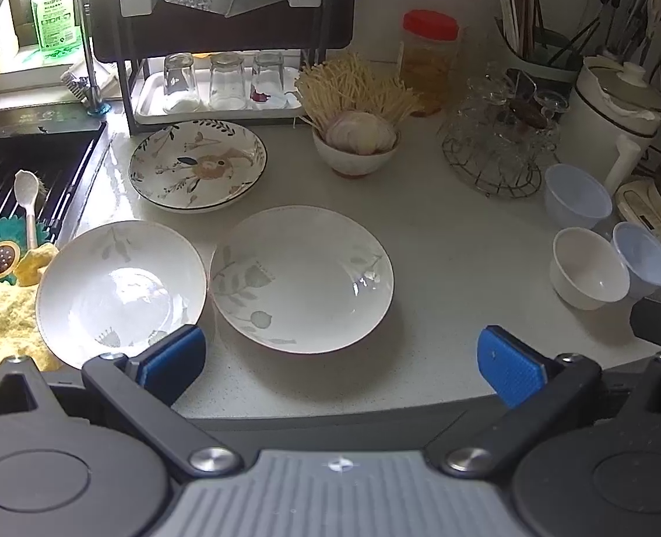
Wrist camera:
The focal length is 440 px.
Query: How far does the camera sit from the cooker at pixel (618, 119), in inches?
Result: 21.2 inches
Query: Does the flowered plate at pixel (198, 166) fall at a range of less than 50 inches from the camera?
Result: yep
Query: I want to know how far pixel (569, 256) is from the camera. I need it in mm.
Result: 515 millimetres
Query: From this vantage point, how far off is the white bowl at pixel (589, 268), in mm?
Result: 510 millimetres
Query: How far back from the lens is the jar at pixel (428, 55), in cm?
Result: 62.7 centimetres
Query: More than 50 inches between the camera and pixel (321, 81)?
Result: nope
